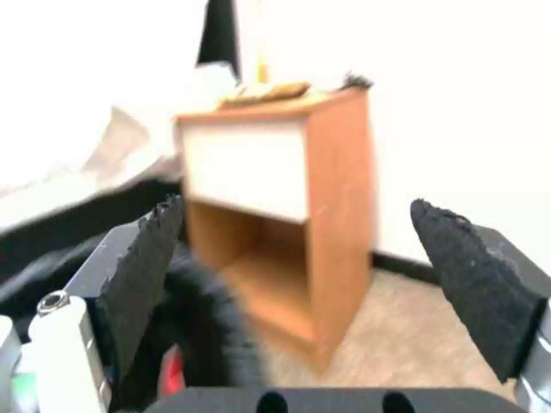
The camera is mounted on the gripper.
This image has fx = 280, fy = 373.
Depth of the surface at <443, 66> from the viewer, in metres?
0.66
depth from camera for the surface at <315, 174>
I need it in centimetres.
53
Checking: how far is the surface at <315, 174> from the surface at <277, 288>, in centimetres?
31
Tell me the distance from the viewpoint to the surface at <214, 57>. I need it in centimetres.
98
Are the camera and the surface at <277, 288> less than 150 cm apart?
yes
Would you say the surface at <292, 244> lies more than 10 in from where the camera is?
yes
